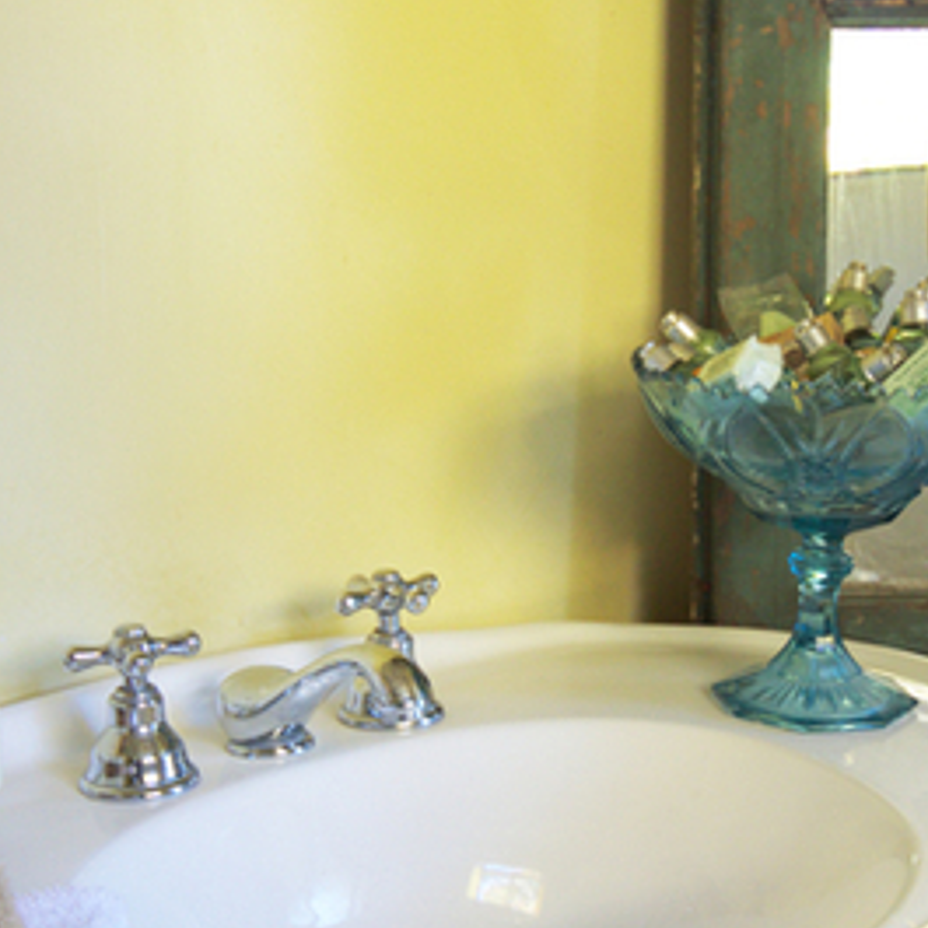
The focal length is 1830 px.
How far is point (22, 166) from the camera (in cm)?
77.9
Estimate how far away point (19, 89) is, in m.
0.773
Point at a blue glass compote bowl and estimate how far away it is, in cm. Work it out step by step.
Pixel: (824, 506)
Edges: (786, 726), (849, 390)
Apparent size = sqrt((849 - 786)^2 + (726 - 390)^2) = 342 px
Real size ≈ 15.6 cm
Distance from the camera = focal length * real size / apparent size = 1830 * 15.6 / 342 = 83.5 cm
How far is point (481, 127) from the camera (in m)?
0.924
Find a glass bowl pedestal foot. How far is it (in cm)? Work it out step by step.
Pixel: (814, 660)
Edges: (814, 730), (817, 534)
Apparent size = sqrt((817 - 814)^2 + (730 - 534)^2) = 196 px
Real size ≈ 9.3 cm
Distance from the camera = focal length * real size / apparent size = 1830 * 9.3 / 196 = 86.8 cm
